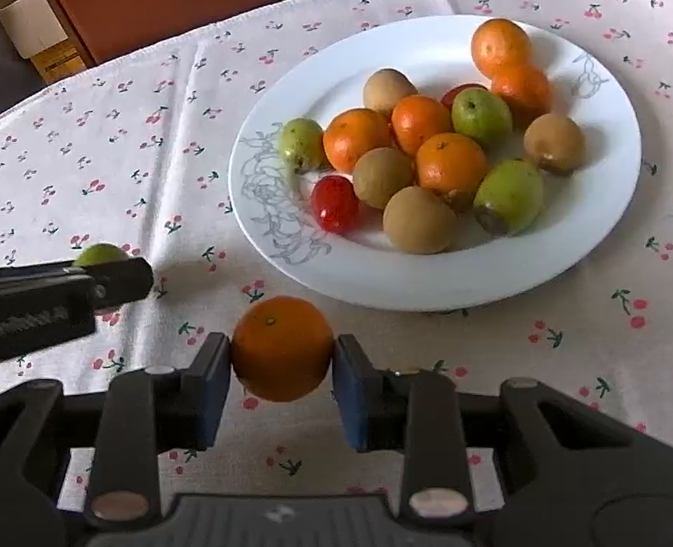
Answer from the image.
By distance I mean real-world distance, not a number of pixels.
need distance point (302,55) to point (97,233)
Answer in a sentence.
The distance is about 177 mm.

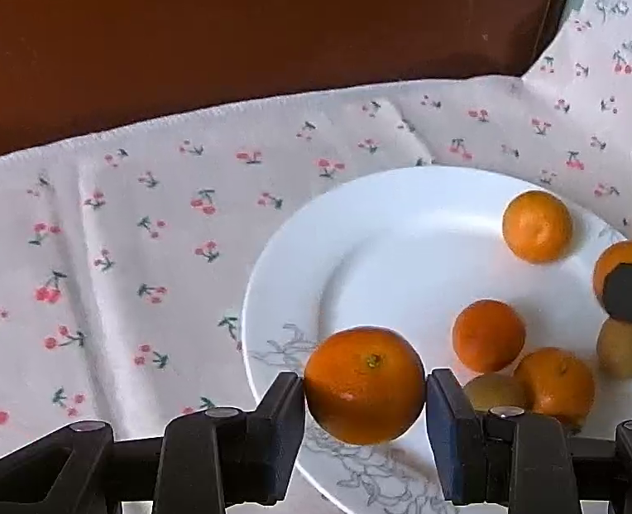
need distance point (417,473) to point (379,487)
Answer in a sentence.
The distance is about 18 mm.

